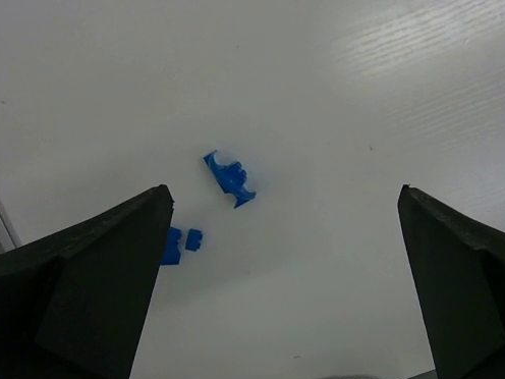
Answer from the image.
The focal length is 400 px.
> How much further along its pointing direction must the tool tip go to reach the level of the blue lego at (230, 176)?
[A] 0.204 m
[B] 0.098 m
B
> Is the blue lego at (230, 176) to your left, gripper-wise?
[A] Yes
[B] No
A
